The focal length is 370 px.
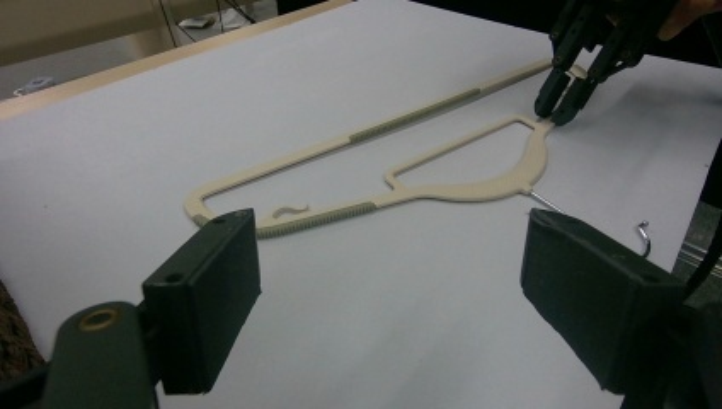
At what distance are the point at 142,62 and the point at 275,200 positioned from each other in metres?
0.35

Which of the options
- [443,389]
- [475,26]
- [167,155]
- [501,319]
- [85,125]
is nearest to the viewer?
[443,389]

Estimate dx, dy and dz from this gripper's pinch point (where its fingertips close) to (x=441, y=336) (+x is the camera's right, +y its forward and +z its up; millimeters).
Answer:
(31, 73, -60)

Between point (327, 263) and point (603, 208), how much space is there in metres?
0.19

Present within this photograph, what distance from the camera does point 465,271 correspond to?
0.21m

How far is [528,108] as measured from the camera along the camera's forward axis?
35.2 cm

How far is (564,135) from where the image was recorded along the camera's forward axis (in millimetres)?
320

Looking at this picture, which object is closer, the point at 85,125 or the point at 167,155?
the point at 167,155

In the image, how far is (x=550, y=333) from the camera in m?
0.19

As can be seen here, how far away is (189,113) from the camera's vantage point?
1.114ft

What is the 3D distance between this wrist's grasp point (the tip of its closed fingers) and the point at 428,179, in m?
0.17

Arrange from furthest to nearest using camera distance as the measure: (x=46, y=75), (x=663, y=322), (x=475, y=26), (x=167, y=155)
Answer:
(x=46, y=75), (x=475, y=26), (x=167, y=155), (x=663, y=322)

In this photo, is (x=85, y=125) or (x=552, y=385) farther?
(x=85, y=125)

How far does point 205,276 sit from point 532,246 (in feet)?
0.25

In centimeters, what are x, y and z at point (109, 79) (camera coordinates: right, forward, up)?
(-29.4, 43.1, 14.7)

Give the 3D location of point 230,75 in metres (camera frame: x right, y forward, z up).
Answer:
(-0.139, 0.398, 0.138)

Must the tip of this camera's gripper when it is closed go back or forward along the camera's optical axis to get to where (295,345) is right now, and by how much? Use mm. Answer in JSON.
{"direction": "forward", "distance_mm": 68}

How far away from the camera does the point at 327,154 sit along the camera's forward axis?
0.29 meters

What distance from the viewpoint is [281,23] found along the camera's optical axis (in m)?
0.57

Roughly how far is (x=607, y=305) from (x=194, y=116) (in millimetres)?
344

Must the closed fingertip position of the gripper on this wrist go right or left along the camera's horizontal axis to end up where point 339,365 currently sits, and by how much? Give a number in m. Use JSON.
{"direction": "left", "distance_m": 0.020}

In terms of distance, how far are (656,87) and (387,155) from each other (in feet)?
1.04

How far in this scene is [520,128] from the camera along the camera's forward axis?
1.072 feet

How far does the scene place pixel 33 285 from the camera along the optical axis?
20.2 centimetres

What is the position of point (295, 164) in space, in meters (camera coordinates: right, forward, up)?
(-0.049, 0.285, 0.030)

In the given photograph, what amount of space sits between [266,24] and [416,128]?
0.38 meters

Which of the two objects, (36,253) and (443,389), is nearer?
(443,389)
